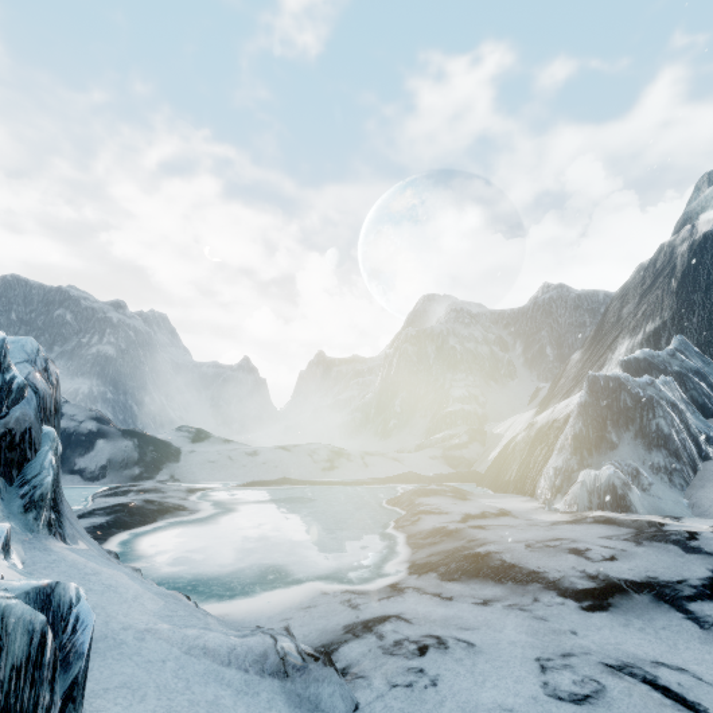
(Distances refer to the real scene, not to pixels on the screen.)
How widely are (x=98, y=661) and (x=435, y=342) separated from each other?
235 ft

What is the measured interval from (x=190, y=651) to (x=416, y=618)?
4.34m

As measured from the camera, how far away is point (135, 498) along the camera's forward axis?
2240cm

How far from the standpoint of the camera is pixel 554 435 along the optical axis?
2628cm

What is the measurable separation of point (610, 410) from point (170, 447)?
3280 centimetres

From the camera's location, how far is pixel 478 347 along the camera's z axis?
7228cm

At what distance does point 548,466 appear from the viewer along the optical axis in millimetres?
24395

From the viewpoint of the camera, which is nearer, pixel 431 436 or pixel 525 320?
pixel 431 436

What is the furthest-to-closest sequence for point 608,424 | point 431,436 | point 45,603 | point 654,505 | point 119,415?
point 119,415, point 431,436, point 608,424, point 654,505, point 45,603

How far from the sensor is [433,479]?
35.1 metres

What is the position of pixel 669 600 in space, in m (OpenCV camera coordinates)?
(6.26, 4.90, 8.35)

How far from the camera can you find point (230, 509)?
22.1m

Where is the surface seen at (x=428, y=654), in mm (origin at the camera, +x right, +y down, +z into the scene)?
(1094, 4522, 6419)

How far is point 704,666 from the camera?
20.9 ft

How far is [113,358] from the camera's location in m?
76.1

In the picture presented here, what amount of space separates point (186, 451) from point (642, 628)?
35.5 metres

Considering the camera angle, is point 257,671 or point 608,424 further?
point 608,424

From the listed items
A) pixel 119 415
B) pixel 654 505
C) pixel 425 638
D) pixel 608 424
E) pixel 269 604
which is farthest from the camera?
pixel 119 415

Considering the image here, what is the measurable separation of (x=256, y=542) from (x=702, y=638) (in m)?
13.4

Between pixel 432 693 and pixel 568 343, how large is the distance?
237 feet

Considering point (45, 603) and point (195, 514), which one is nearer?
point (45, 603)

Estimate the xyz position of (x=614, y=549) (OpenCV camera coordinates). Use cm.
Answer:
(678, 510, 1104)

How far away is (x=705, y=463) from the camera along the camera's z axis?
2104 centimetres
